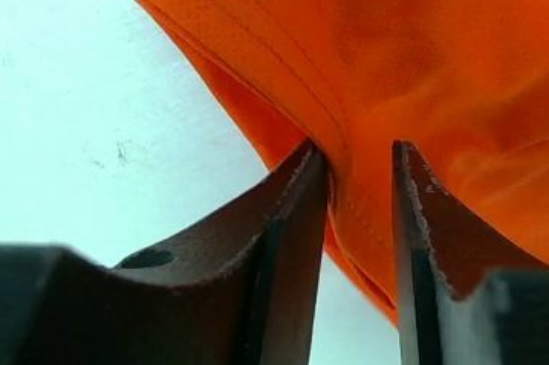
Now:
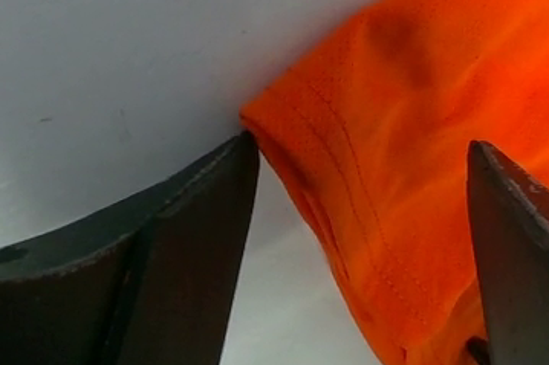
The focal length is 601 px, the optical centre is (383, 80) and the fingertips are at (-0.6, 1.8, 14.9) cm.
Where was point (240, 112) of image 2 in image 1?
out of view
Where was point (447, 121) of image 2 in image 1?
[386, 20]
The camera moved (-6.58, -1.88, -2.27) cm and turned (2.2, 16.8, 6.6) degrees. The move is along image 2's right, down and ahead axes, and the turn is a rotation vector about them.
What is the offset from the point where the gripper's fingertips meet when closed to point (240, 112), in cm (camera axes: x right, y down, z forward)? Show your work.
Same point in image 1: out of view, so can't triangulate
Depth ≈ 14.4 cm
Right of the camera = (x - centre x) * depth / focal length = (240 - 383) * 14.4 / 601 = -3.4 cm
Down from the camera = (y - centre y) * depth / focal length = (112 - 80) * 14.4 / 601 = 0.8 cm
Offset = (right, down, depth) - fingertips = (-3.4, 0.8, 14.4) - (-0.6, 1.8, 14.9) = (-2.8, -1.0, -0.5) cm
Would the fingertips close on that exact spot? maybe
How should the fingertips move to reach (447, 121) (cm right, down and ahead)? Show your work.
Same point in image 1: (386, 20)
Lens distortion: small
Corrected for the turn = (386, 20) rotated by (-2.2, -16.8, -6.6) degrees = (199, 52)
Parallax in x = 199 - 447 = -248 px
Pixels from centre = 199 - 383 = -184 px
Depth = (focal length * move right - pixels from centre * move ahead) / parallax = (601 * (-6.58) - (-184) * (-2.27)) / (-248) = (-3954.58 - 417.68) / (-248) = -4372.26 / (-248) = 17.6 cm
Right of the camera = (x - centre x) * depth / focal length = (447 - 383) * 17.6 / 601 = 1.9 cm
Down from the camera = (y - centre y) * depth / focal length = (121 - 80) * 17.6 / 601 = 1.2 cm
Offset = (right, down, depth) - fingertips = (1.9, 1.2, 17.6) - (-0.6, 1.8, 14.9) = (2.5, -0.6, 2.7) cm
Would the fingertips close on that exact spot? no
